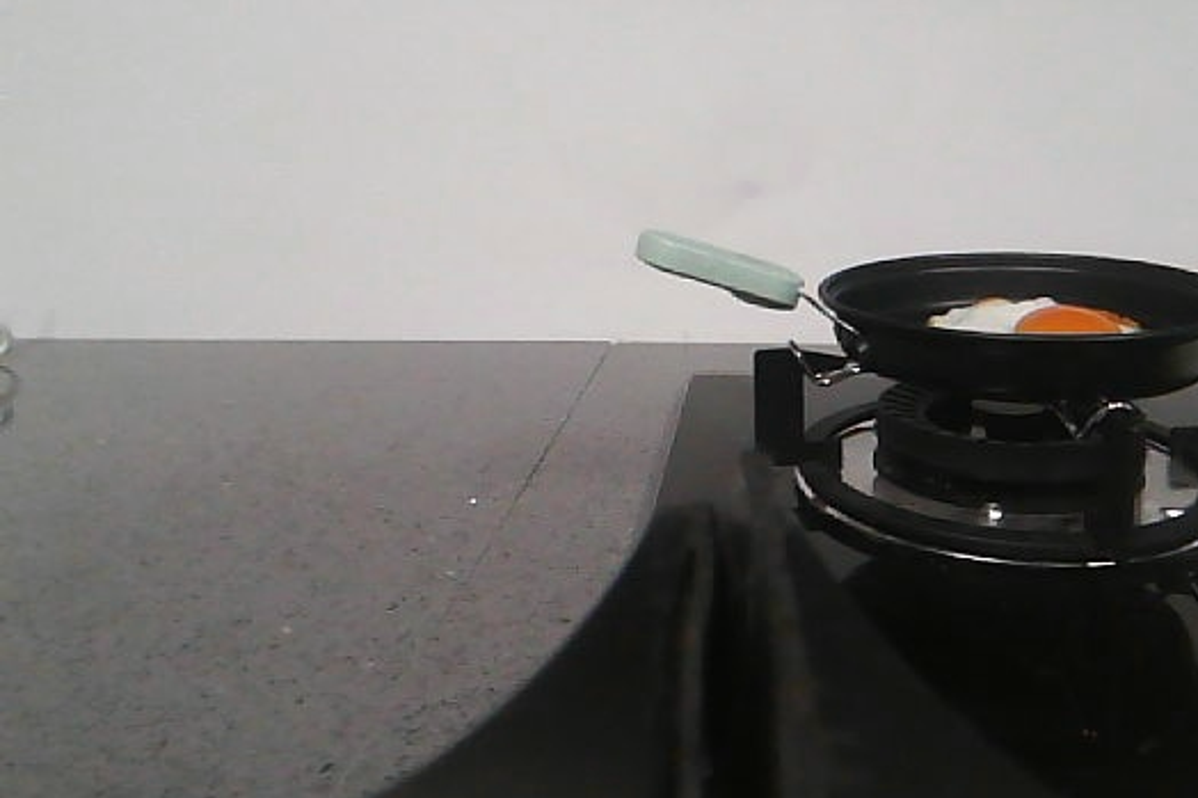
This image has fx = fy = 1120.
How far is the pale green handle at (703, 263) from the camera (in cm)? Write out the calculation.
Real size ≈ 6.2 cm
Opposite edges: (638, 241), (798, 295)
Size in pixels = √((798 - 638)² + (295 - 241)²) = 169 px
Depth = focal length × real size / size in pixels = 1120 × 6.2 / 169 = 41.1 cm
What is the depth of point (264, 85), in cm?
72.9
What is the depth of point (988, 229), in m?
0.74
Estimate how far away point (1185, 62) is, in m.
0.70
